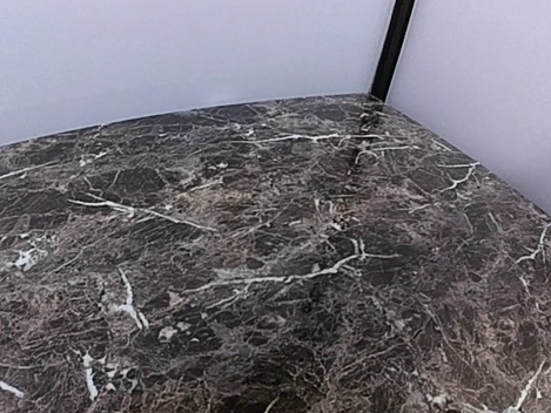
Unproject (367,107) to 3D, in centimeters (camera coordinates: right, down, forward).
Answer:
(18.2, -19.8, 77.4)

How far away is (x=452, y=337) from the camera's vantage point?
13.26 inches

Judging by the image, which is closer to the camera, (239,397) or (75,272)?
(239,397)

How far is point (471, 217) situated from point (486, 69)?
359 millimetres

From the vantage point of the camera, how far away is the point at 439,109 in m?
0.80

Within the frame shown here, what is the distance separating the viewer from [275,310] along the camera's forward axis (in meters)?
0.33

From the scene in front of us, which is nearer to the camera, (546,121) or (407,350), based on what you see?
(407,350)

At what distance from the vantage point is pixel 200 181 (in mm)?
468

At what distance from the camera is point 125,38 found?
52.5 centimetres

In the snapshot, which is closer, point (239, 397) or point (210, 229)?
point (239, 397)

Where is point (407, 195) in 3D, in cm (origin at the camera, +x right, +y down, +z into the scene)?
(17.8, -1.6, 52.6)

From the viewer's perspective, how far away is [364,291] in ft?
1.21

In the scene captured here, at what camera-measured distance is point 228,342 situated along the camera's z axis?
300 millimetres

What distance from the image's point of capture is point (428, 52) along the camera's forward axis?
786mm

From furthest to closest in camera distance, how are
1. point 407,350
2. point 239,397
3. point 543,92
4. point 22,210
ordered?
point 543,92, point 22,210, point 407,350, point 239,397

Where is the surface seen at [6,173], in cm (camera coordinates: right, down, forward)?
(-33.2, -4.6, 42.2)

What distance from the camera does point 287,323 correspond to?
32.5cm

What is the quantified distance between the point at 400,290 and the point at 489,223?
0.23 meters

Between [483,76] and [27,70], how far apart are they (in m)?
0.78

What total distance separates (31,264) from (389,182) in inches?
17.71

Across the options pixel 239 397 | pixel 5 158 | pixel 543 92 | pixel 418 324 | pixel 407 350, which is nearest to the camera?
pixel 239 397

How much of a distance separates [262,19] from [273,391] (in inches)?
23.04

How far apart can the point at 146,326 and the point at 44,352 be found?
3.36 inches
